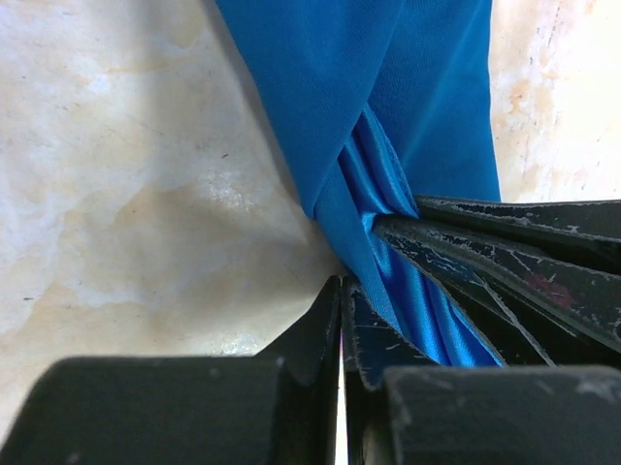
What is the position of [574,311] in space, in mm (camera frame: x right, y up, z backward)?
(58, -17, -87)

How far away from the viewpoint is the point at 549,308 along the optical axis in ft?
0.302

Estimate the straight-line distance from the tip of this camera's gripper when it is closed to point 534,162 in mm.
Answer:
126

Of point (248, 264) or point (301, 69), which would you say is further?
point (248, 264)

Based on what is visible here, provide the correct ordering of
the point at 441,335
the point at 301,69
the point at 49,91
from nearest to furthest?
1. the point at 49,91
2. the point at 301,69
3. the point at 441,335

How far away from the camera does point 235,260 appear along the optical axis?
5.00 inches

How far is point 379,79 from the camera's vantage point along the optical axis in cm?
12.7

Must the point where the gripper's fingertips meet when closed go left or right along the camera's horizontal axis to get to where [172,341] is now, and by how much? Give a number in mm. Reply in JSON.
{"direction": "left", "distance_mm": 51}

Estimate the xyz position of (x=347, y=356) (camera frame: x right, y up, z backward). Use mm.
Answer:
(7, -24, -79)

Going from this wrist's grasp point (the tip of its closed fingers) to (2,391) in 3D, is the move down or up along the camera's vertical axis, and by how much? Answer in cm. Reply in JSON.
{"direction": "down", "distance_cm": 1.9}

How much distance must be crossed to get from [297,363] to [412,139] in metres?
0.091

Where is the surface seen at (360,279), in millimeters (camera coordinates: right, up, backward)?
(17, -16, -141)

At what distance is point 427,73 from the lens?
0.133 m

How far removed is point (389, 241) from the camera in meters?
0.135

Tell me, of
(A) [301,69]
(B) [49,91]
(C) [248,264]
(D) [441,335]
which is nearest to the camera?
(B) [49,91]

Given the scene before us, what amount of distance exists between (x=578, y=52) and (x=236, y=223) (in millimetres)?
185

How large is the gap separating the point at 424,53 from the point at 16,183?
0.379ft

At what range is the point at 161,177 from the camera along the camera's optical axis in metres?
0.107

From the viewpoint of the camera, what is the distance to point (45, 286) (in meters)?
0.101

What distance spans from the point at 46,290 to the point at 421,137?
11.7 centimetres

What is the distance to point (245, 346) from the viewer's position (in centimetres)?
14.0

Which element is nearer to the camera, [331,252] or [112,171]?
[112,171]

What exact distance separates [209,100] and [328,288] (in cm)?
6.4

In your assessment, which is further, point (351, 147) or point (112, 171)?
point (351, 147)

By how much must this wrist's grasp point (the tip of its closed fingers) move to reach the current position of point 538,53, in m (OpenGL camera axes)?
(0.088, 0.097, -0.026)

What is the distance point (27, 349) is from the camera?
0.104 m

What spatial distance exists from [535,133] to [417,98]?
0.093 metres
